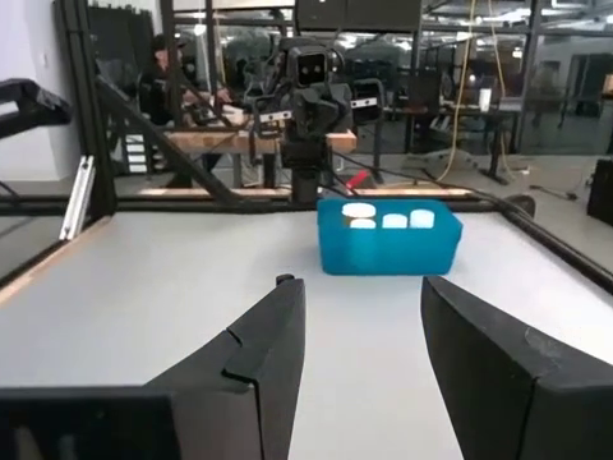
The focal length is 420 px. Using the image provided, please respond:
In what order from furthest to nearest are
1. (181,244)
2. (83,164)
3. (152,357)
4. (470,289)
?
(83,164) > (181,244) > (470,289) > (152,357)

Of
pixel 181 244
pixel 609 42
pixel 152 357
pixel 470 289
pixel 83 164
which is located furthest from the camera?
pixel 609 42

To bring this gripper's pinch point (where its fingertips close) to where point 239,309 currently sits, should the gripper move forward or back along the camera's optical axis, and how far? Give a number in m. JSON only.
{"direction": "forward", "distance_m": 0.364}

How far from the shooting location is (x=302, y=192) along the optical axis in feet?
2.591

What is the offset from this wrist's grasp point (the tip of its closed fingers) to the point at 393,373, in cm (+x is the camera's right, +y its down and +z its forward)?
(6.1, 11.0, 26.0)

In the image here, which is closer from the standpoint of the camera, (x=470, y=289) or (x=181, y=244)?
(x=470, y=289)

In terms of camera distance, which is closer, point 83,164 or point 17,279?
point 17,279

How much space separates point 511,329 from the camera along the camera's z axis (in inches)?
2.91

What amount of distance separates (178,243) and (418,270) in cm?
36.5

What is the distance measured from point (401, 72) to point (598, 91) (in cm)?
224.6

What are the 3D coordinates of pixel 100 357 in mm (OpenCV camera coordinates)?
(-188, 116, 391)

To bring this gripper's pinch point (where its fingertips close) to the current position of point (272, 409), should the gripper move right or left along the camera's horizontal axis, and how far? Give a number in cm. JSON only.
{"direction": "left", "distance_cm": 2.3}

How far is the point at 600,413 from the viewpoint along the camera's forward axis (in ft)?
0.152

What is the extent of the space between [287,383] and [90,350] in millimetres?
386

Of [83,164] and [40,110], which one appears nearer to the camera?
[40,110]

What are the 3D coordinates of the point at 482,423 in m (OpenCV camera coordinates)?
(0.032, 0.036, 0.074)

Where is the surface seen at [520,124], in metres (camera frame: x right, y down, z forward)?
(2.447, -1.206, 4.582)

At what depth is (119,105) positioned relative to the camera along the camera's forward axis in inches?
30.19

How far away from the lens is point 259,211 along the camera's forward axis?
0.806 metres

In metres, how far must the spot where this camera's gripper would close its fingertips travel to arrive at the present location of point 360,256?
0.437

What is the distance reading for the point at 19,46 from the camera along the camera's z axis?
290.5 centimetres

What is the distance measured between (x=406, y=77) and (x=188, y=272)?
4327 mm

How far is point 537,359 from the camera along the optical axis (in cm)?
6.3

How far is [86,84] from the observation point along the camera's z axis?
745 mm

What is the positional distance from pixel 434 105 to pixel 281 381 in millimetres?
4773

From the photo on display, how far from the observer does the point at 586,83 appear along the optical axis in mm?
4389
